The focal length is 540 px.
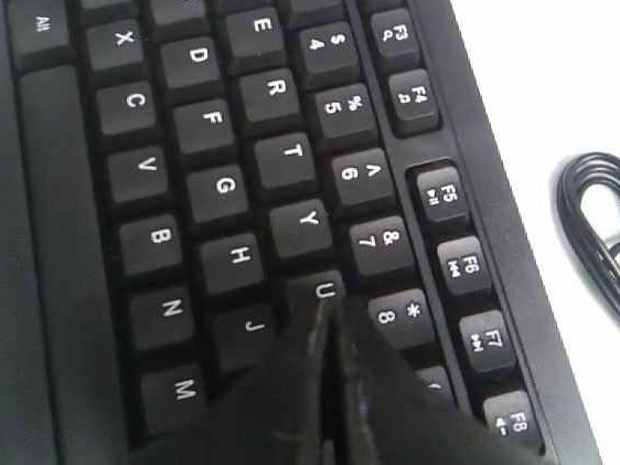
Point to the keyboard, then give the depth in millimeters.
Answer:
[192, 168], 145 millimeters

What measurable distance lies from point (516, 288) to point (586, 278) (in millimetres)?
36

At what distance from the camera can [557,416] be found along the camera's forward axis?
13.2cm

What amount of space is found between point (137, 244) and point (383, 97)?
0.076 metres

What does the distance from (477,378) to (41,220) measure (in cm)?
11.6

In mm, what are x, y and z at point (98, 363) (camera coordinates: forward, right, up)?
(135, -51, -32)

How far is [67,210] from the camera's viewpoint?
142 millimetres

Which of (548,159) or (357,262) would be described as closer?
(357,262)

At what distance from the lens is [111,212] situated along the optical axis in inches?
5.60

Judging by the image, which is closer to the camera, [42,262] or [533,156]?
[42,262]

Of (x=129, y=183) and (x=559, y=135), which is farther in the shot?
(x=559, y=135)

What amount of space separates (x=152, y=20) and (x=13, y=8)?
0.130 ft

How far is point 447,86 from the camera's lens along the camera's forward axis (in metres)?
0.149

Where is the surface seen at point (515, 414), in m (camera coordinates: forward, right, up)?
(0.130, 0.049, -0.043)

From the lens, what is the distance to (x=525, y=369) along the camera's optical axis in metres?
0.134

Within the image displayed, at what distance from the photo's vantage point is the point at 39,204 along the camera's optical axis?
14.3cm

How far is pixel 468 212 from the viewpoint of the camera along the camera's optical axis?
0.456ft

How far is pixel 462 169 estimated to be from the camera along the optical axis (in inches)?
5.67
